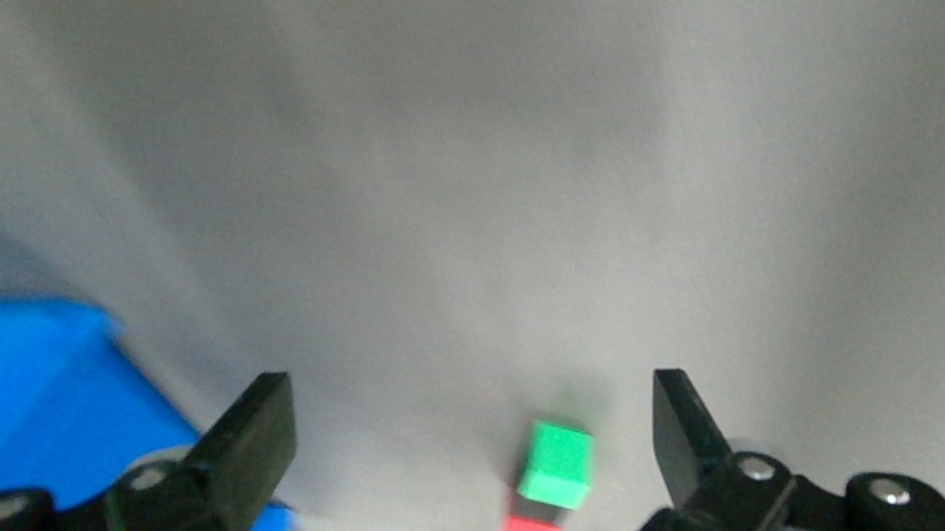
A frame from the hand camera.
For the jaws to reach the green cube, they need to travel 0.04 meters right, 0.14 meters down and 0.19 meters forward.
